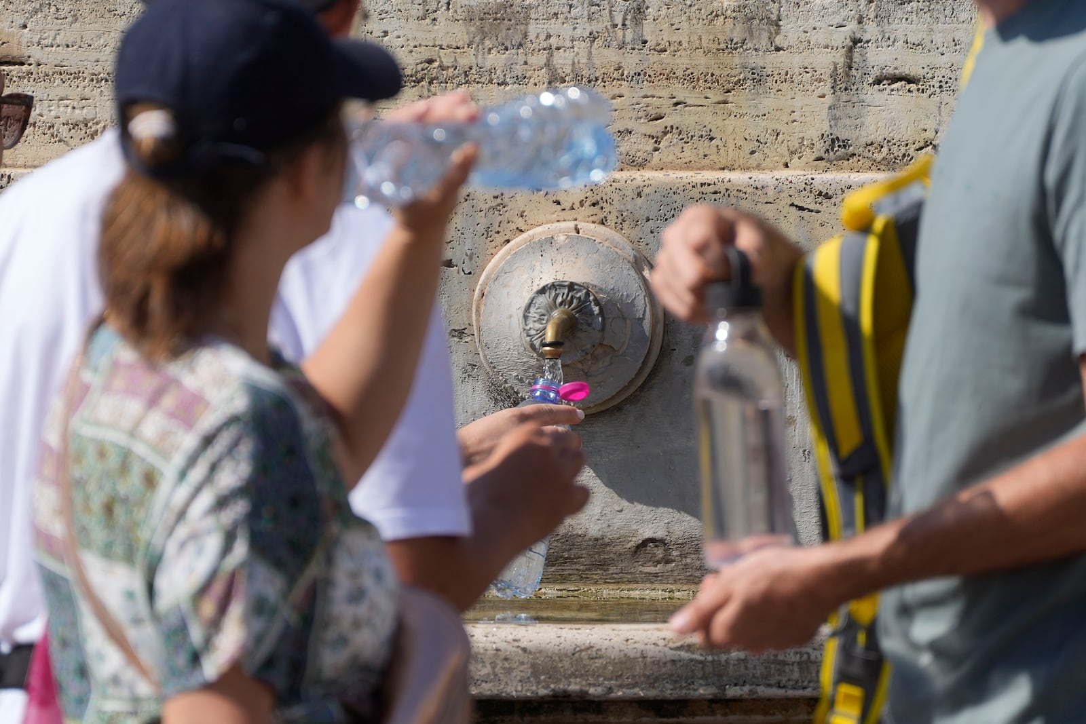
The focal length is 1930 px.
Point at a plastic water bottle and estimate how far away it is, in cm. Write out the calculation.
Location: (740, 425)
Edge pixels: (733, 249), (746, 553)
Apparent span = sqrt((746 - 733)^2 + (553 - 249)^2) = 304 px
Physical span ≈ 23.2 cm
Distance = focal length * physical span / apparent span = 1930 * 23.2 / 304 = 147.3 cm
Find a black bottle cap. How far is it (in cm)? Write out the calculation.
Location: (734, 286)
Edge pixels: (727, 309), (744, 254)
Apparent span = sqrt((744 - 727)^2 + (309 - 254)^2) = 58 px
Physical span ≈ 4.3 cm
Distance = focal length * physical span / apparent span = 1930 * 4.3 / 58 = 143.1 cm
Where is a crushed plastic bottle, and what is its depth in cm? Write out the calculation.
Location: (501, 139)
Edge pixels: (349, 167), (609, 132)
Apparent span = sqrt((609 - 349)^2 + (167 - 132)^2) = 262 px
Physical span ≈ 21.9 cm
Distance = focal length * physical span / apparent span = 1930 * 21.9 / 262 = 161.3 cm
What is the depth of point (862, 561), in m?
1.37
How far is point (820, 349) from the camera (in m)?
1.51
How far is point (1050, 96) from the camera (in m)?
1.37
